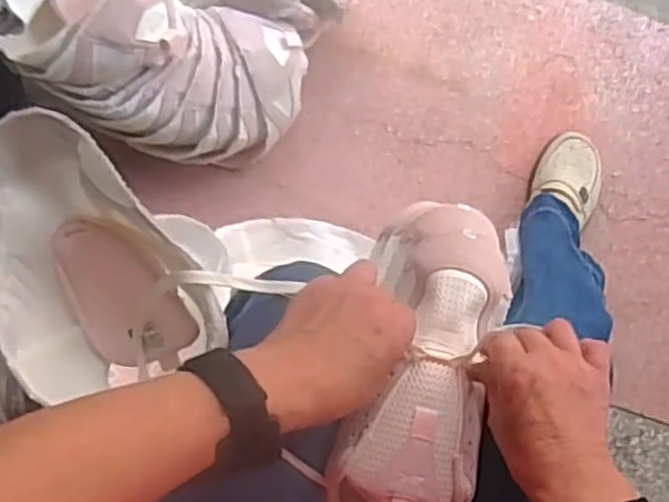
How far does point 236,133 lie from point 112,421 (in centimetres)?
61.8

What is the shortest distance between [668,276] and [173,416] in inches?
31.09

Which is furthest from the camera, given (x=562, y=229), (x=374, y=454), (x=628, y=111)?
(x=628, y=111)

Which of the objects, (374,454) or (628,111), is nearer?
(374,454)

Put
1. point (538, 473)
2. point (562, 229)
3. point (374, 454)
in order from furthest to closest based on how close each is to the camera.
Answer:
point (562, 229), point (374, 454), point (538, 473)

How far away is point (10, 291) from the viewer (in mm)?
558

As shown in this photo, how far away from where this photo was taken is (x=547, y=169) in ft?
3.079

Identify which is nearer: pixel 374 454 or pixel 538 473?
pixel 538 473

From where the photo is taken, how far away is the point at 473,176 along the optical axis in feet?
3.232

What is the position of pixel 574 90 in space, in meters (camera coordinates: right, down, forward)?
(0.324, -0.208, 1.019)

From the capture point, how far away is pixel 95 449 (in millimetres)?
332

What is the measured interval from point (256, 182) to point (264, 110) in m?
0.096

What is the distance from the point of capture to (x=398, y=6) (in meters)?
1.051

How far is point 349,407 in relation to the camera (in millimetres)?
416

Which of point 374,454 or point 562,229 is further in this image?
point 562,229

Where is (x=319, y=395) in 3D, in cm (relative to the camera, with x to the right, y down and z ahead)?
(-0.7, 7.8, 39.7)

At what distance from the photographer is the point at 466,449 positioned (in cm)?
47.9

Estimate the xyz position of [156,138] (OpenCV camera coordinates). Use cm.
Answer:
(-19.5, -11.9, 91.3)

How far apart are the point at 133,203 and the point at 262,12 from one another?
48.3cm

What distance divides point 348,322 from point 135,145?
0.606 meters

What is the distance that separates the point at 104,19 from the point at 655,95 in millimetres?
683

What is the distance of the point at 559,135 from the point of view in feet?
3.209

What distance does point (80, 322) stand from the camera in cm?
57.7
